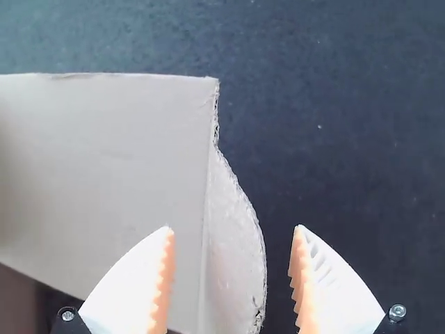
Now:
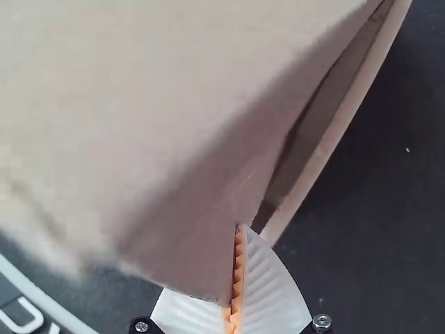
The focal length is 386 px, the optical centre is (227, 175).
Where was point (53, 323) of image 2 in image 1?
out of view
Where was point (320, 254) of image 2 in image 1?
out of view
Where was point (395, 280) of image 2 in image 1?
out of view
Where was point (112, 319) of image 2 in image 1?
out of view
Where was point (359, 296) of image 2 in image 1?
out of view
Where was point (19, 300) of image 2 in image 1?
out of view
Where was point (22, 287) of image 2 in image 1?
out of view
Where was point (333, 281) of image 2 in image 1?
out of view
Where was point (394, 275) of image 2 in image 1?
out of view
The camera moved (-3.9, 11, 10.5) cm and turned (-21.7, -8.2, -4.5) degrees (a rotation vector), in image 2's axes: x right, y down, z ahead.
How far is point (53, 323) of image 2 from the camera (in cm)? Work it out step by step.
In image 1: out of view, so can't triangulate
Depth ≈ 32.5 cm
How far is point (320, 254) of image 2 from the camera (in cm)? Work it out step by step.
In image 1: out of view, so can't triangulate
Depth ≈ 21.8 cm
